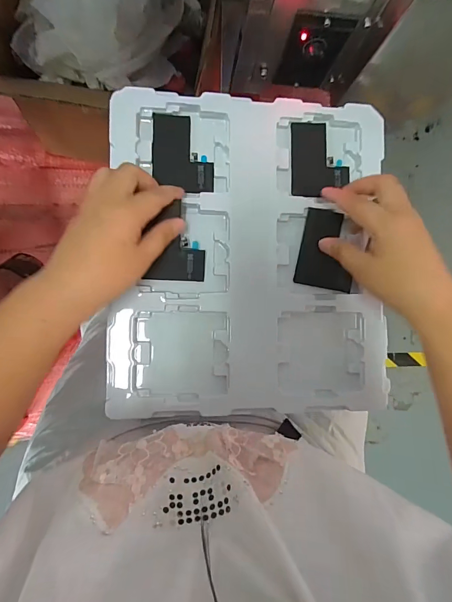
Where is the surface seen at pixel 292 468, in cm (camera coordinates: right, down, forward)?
(4.4, 10.9, 22.5)

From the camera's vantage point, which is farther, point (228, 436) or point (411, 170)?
point (411, 170)

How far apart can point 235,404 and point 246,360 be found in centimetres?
4.4

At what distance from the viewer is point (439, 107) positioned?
3.461ft

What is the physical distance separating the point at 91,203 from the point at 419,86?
3.722 feet

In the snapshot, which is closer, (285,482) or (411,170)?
(285,482)

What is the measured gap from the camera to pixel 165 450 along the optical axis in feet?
0.744

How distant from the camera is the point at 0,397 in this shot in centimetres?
23.5

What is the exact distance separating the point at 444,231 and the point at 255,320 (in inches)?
42.56

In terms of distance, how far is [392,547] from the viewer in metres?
0.167

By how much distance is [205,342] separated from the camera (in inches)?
13.52

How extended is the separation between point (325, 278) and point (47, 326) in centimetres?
26.1

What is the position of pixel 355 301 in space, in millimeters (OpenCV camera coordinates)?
(132, 0, 354)

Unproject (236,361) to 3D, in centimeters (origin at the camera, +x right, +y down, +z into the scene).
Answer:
(1.0, 5.9, 33.8)

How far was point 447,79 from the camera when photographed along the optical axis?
101.3 centimetres

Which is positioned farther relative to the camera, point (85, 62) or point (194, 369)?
point (85, 62)

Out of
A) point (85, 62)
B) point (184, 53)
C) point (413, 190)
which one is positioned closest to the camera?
point (85, 62)

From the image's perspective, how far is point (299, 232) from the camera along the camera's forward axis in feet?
1.160

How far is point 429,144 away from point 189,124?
1.051 metres

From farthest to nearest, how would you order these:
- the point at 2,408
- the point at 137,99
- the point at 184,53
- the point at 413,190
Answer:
the point at 413,190 → the point at 184,53 → the point at 137,99 → the point at 2,408

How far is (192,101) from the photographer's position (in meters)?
0.341

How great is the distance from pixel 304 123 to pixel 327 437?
392 mm

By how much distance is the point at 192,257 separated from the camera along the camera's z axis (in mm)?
336
